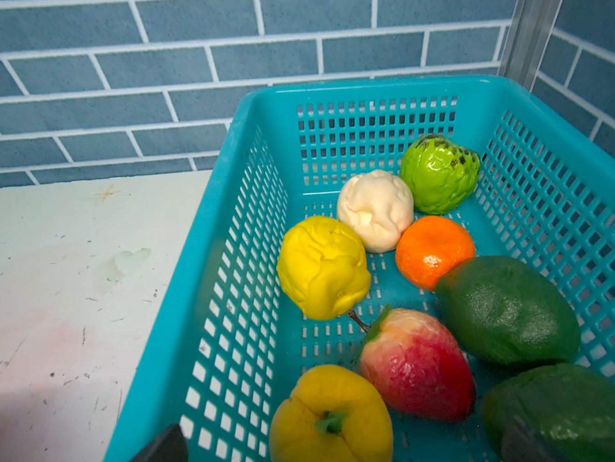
**At what distance from the camera does the spot at pixel (247,109) appear?**
The spot at pixel (247,109) sits about 29.4 centimetres away.

**Compare the depth of the spot at pixel (342,83) and the spot at pixel (90,449); which is closer to the camera?**
The spot at pixel (90,449), by the look of it.

**Given the spot at pixel (468,316) and the basket @ (368,87), return the one farther from the camera.**
The basket @ (368,87) is deeper.

